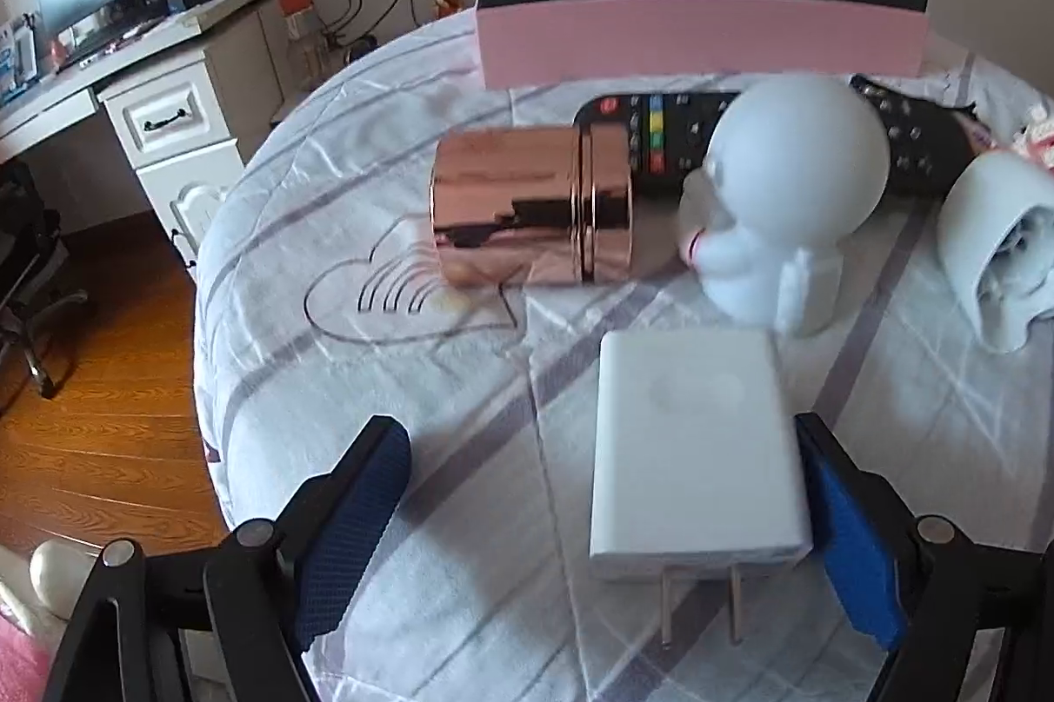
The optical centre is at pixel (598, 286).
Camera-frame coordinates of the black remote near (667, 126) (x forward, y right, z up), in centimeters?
(18.3, 2.7, 5.3)
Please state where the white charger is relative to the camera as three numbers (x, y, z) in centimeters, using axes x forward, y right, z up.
(9.0, 1.9, -3.5)
